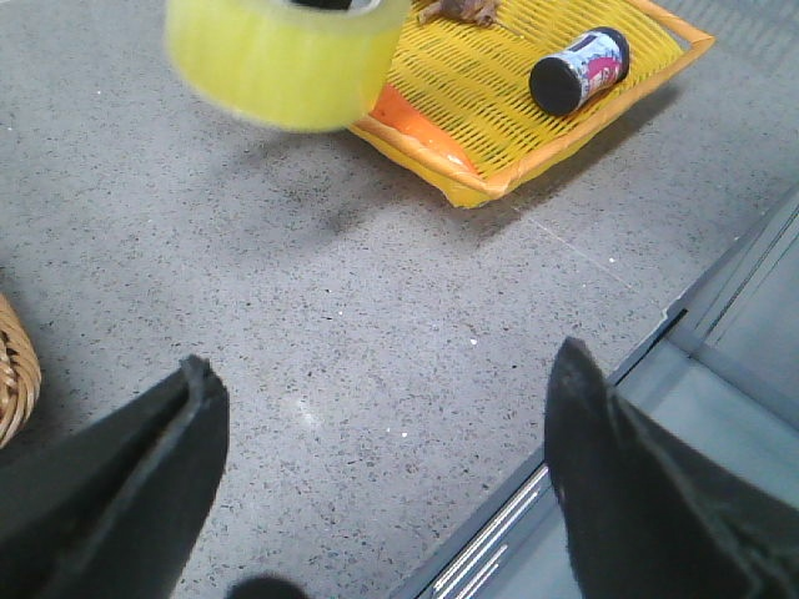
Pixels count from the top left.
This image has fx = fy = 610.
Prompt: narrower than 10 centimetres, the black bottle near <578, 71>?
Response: Yes.

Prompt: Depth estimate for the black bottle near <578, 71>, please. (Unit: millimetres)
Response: 461 millimetres.

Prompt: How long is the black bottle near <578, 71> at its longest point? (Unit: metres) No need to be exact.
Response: 0.09 metres.

